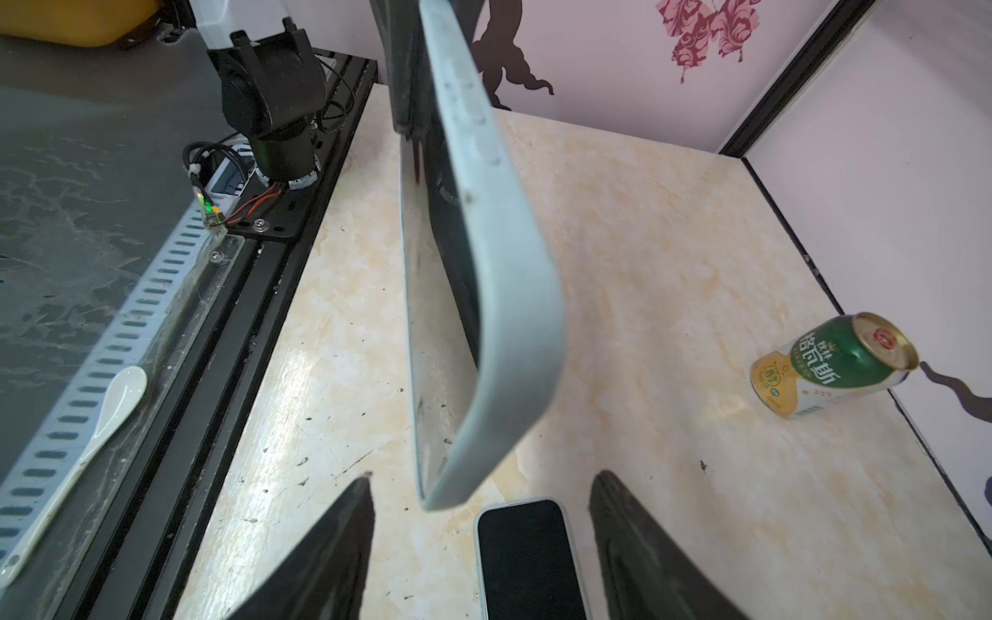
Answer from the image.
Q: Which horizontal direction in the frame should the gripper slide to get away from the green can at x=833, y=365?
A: Left
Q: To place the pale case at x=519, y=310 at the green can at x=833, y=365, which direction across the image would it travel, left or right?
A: Right
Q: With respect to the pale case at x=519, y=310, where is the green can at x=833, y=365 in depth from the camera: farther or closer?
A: Farther
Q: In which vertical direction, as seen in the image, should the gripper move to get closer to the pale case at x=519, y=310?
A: Up
